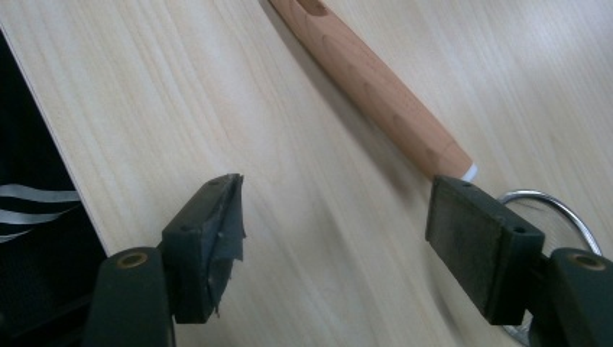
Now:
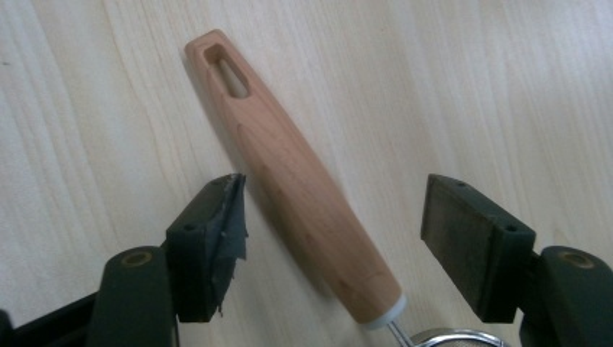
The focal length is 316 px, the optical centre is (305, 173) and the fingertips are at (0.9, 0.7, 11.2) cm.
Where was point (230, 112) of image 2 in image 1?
[315, 27]
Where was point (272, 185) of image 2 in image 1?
[358, 80]
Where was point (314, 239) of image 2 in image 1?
[401, 118]
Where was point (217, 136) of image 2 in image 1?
[295, 58]
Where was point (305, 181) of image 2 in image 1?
[384, 73]
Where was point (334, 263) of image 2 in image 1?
[421, 136]
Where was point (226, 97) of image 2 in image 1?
[309, 16]
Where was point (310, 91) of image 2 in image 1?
[354, 21]
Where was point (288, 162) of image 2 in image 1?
[368, 60]
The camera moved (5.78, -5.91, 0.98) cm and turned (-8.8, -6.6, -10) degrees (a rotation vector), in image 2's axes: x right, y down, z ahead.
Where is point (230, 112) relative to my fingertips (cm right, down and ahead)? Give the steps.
Same point in image 1: (315, 27)
Lens distortion: small
Corrected for the turn = (315, 27) rotated by (8.8, 6.6, 10) degrees = (387, -32)
Disparity in x = 387 - 230 = 157 px
Pixels from centre = 387 - 305 = 82 px
Depth = (focal length * move right - pixels from centre * move ahead) / disparity = (316 * 5.78 - 82 * 0.98) / 157 = (1826.48 - 80.36) / 157 = 1746.12 / 157 = 11.1 cm
Right of the camera = (x - centre x) * depth / focal length = (230 - 305) * 11.1 / 316 = -2.6 cm
Down from the camera = (y - centre y) * depth / focal length = (112 - 173) * 11.1 / 316 = -2.1 cm
Offset = (right, down, depth) - fingertips = (-2.6, -2.1, 11.1) - (0.9, 0.7, 11.2) = (-3.5, -2.8, -0.1) cm
Would the fingertips close on that exact spot? no
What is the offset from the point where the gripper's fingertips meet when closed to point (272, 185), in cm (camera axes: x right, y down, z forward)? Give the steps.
Same point in image 1: (358, 80)
Lens distortion: small
Corrected for the turn = (358, 80) rotated by (8.8, 6.6, 10) degrees = (422, 36)
Disparity in x = 422 - 272 = 150 px
Pixels from centre = 422 - 305 = 117 px
Depth = (focal length * move right - pixels from centre * move ahead) / disparity = (316 * 5.78 - 117 * 0.98) / 150 = (1826.48 - 114.66) / 150 = 1711.82 / 150 = 11.4 cm
Right of the camera = (x - centre x) * depth / focal length = (272 - 305) * 11.4 / 316 = -1.2 cm
Down from the camera = (y - centre y) * depth / focal length = (185 - 173) * 11.4 / 316 = 0.4 cm
Offset = (right, down, depth) - fingertips = (-1.2, 0.4, 11.4) - (0.9, 0.7, 11.2) = (-2.1, -0.3, 0.2) cm
Would the fingertips close on that exact spot? maybe
